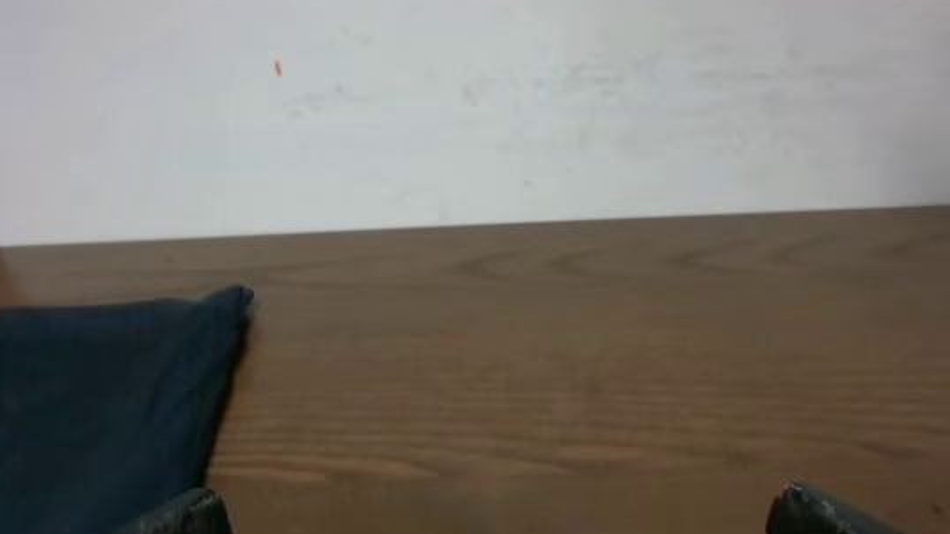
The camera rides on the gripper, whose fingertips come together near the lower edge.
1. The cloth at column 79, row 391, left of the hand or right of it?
left
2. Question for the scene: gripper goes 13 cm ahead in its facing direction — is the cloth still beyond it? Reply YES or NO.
YES
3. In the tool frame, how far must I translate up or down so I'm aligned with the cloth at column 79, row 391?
13.8 cm down
